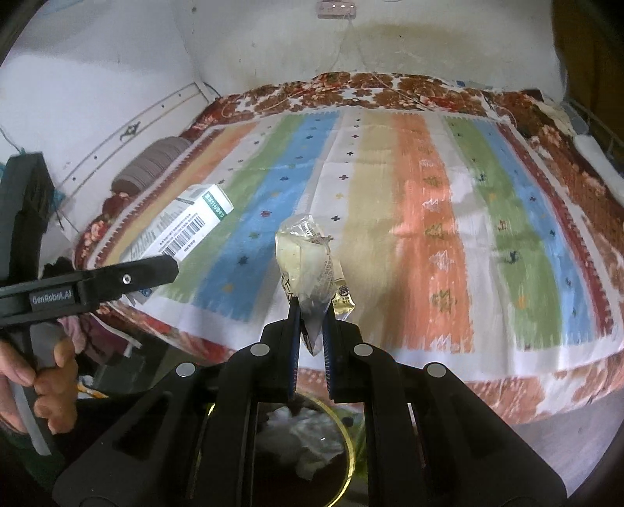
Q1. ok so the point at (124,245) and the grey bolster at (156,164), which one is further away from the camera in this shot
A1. the grey bolster at (156,164)

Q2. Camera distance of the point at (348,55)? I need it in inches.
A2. 34.7 in

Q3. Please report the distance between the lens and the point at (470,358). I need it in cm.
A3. 22.7 cm

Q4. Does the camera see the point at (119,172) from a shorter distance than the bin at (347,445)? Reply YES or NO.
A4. NO

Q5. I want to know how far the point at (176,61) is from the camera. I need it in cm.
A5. 96.6 cm

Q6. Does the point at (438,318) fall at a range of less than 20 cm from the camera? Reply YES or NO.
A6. NO

